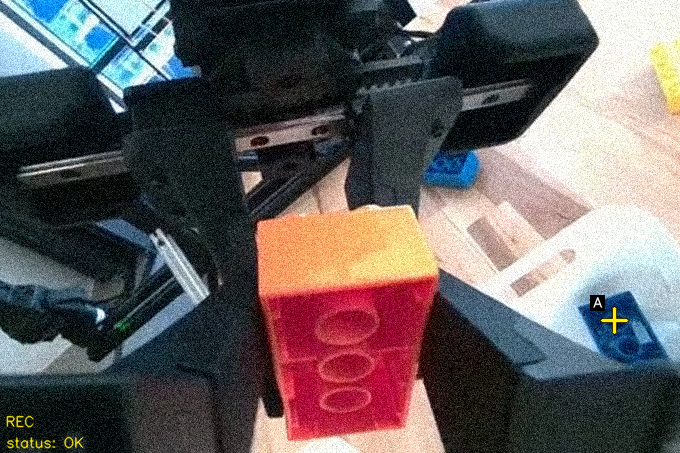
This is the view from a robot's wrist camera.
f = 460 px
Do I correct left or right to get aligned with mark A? right
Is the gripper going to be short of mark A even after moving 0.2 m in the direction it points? no
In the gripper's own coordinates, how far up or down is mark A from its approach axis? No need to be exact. down: 0.11 m
